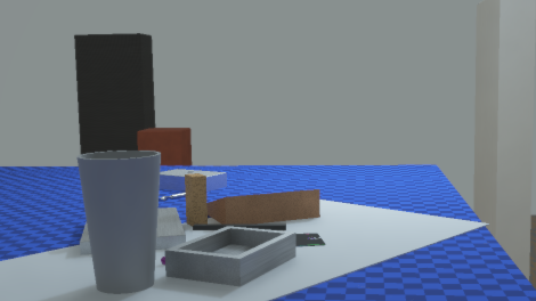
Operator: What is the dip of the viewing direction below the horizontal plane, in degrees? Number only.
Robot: 6
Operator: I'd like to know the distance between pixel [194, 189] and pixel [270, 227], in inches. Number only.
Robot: 4
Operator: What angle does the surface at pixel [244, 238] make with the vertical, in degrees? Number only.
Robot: 1
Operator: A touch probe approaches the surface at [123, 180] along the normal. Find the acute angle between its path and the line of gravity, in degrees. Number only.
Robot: 85
